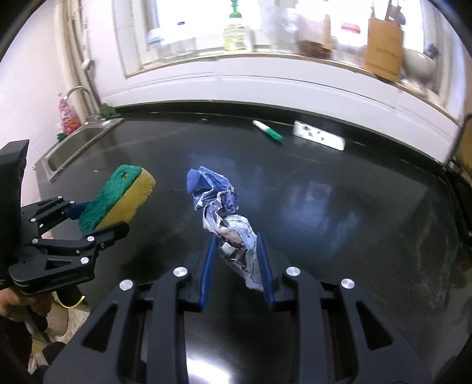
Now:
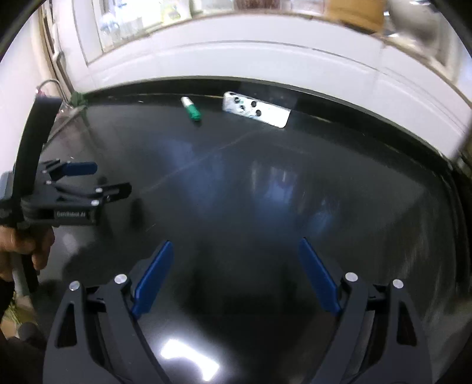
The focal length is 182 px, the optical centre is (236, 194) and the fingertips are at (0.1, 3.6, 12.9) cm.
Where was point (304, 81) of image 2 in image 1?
[346, 116]
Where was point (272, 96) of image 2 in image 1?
[325, 126]
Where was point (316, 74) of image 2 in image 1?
[355, 111]
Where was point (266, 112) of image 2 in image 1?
[328, 139]
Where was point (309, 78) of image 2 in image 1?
[351, 113]
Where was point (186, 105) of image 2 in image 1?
[264, 128]
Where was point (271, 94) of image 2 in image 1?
[324, 124]
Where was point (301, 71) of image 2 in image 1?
[345, 108]
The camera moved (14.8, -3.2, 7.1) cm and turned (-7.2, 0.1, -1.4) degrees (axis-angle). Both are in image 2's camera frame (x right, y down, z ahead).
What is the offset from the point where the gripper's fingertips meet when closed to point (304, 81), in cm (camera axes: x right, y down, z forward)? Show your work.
In image 1: (346, 116)
Lens distortion: too large to triangulate
Depth by eye ~ 23.5 cm
Right of the camera ~ 10.8 cm
Down from the camera ~ -18.0 cm
From the fingertips = (right, down, depth) - fingertips = (10.8, -18.0, 23.5) - (0.1, 3.6, 12.9) = (10.7, -21.6, 10.6) cm
Would closing now pinch that exact spot? no
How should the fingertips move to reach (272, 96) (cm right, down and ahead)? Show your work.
In image 1: (325, 126)
Lens distortion: too large to triangulate
Depth by eye ~ 27.0 cm
Right of the camera ~ 6.0 cm
Down from the camera ~ -16.4 cm
From the fingertips = (right, down, depth) - fingertips = (6.0, -16.4, 27.0) - (0.1, 3.6, 12.9) = (5.9, -20.0, 14.1) cm
Would closing now pinch that exact spot? no
